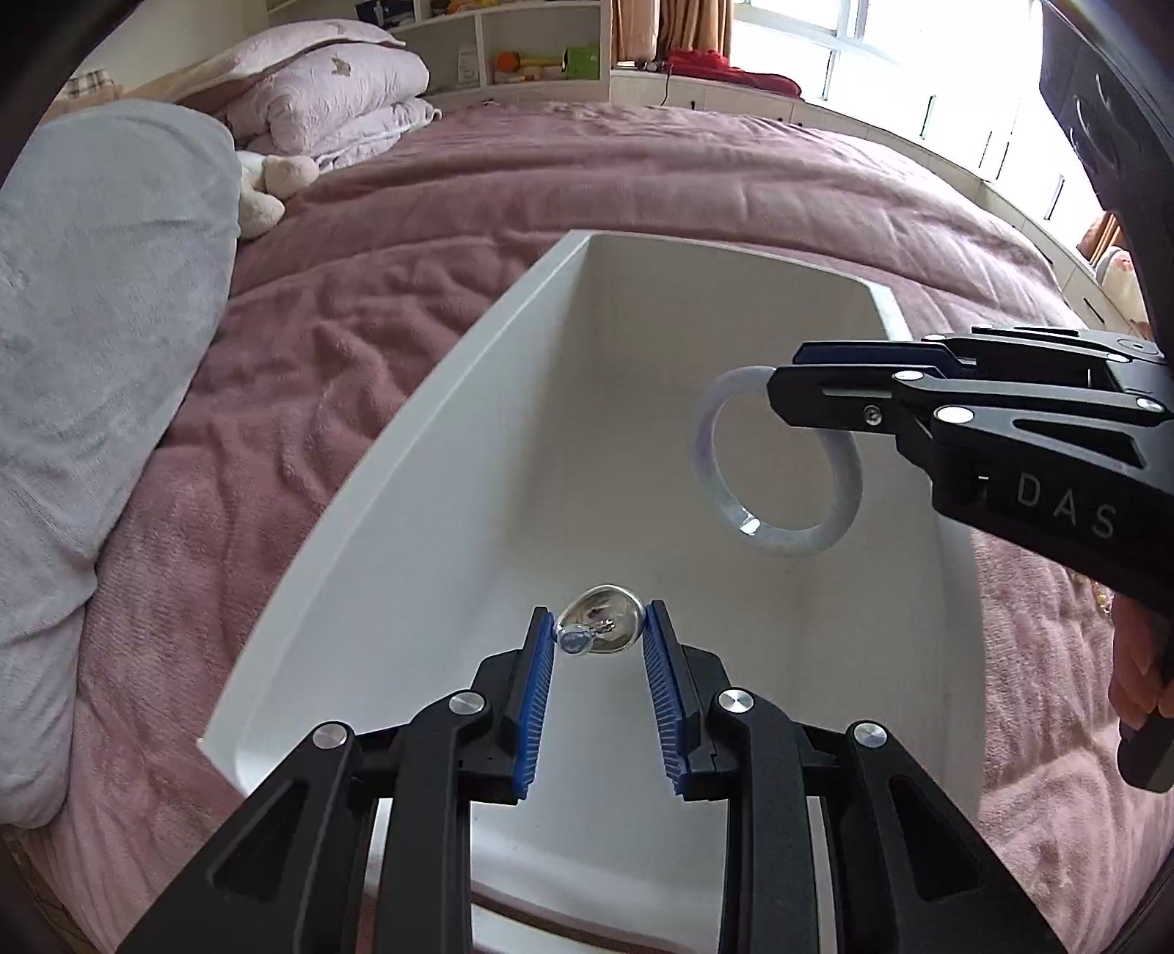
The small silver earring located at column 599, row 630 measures 0.023 m across.
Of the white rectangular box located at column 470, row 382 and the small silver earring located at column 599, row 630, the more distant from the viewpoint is the white rectangular box.
